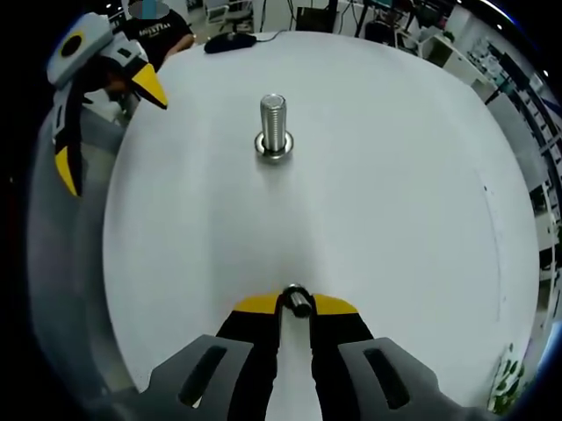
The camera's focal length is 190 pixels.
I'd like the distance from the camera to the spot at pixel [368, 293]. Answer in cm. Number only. 13.9
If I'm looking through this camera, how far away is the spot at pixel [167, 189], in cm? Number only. 16.0
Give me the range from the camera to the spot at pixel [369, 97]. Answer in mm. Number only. 210
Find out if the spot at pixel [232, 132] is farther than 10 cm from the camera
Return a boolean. true
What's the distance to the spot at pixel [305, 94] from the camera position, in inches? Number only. 8.0
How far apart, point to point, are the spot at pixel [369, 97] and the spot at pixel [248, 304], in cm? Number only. 28.3
